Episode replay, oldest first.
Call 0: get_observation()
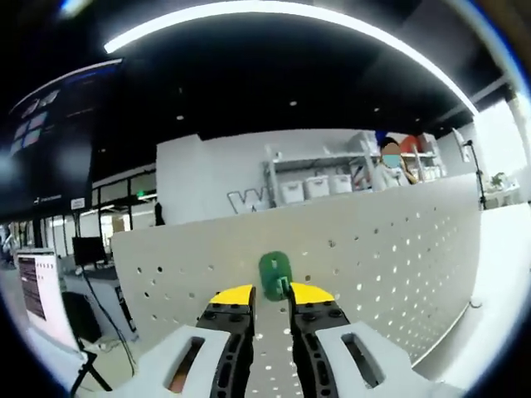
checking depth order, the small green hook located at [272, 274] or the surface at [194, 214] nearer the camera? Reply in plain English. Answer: The small green hook located at [272, 274] sits closer.
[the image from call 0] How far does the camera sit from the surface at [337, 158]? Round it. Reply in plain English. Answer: Roughly 8 ft from the viewpoint.
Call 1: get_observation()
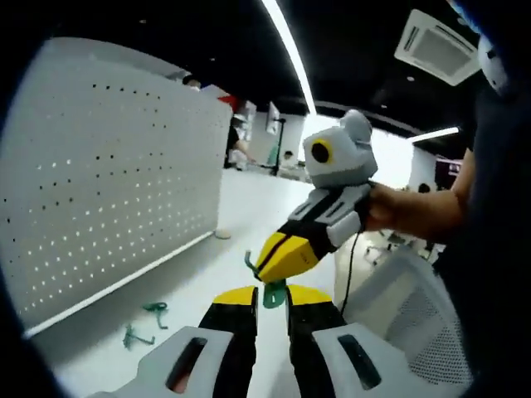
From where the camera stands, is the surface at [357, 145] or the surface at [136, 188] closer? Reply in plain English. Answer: The surface at [357, 145] sits closer.
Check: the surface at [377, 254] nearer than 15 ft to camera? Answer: Yes.
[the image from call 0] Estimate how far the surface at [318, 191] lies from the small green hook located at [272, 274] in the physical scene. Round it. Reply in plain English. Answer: Around 7 ft, point to point.
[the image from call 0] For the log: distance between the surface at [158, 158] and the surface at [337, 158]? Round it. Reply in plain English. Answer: Roughly 9 ft in a straight line.
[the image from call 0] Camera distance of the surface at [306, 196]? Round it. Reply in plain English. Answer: 7 ft.
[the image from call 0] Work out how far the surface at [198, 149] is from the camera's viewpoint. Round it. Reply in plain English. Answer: About 8 ft.
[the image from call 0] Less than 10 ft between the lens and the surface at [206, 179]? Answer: Yes.
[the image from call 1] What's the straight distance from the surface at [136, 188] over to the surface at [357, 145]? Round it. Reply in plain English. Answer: 1 ft or so.
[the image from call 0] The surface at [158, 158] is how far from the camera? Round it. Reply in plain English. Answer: Roughly 8 ft.
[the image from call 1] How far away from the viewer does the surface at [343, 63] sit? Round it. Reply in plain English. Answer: The depth is 7 ft.
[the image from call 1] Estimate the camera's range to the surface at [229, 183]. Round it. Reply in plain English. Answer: 4 ft.
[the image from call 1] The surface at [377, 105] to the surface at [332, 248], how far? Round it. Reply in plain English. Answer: Looks like 16 ft.
